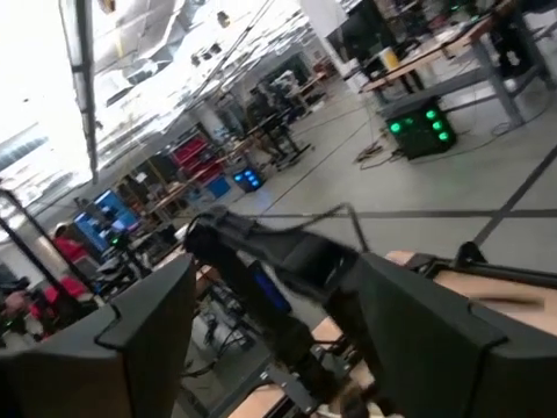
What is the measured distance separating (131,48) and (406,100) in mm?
3535

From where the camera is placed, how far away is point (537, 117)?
3.101 m

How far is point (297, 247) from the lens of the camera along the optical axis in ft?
1.567

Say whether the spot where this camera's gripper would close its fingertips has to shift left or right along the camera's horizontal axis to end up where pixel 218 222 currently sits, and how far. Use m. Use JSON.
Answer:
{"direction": "left", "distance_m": 0.097}

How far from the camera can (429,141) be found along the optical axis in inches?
144.07

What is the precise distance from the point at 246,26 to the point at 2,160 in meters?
3.661

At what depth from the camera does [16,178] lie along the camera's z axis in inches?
174.17

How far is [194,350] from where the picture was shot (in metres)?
2.756

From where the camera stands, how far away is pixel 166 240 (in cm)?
310.0

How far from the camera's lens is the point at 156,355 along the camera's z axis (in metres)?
0.070

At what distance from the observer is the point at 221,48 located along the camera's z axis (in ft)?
17.259

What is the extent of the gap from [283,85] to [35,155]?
11.599ft

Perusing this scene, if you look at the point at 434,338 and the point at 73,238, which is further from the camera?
the point at 73,238

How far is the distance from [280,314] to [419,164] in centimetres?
334.8

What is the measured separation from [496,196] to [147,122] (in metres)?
4.249

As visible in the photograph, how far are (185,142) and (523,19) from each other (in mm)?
4037

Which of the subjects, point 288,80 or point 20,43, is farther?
point 288,80

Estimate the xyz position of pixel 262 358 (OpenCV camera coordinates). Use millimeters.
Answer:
(-92, 829, 2095)

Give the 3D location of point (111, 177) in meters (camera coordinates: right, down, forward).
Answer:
(-2.299, -0.440, 4.997)

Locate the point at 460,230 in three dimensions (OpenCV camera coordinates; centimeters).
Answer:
(113.7, 13.5, 247.4)

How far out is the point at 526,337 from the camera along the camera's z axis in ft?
0.213

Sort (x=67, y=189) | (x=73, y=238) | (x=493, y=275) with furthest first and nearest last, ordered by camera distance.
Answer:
(x=67, y=189), (x=73, y=238), (x=493, y=275)

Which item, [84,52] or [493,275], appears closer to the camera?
[493,275]

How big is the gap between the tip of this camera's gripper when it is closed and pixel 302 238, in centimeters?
37.7

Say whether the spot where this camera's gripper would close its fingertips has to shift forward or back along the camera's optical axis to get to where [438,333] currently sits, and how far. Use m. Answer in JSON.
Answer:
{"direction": "back", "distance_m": 0.037}

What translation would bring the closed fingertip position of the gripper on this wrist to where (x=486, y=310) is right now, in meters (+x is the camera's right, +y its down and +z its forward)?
(0.038, 0.002, -0.035)

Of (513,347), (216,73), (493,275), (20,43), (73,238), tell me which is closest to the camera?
(513,347)
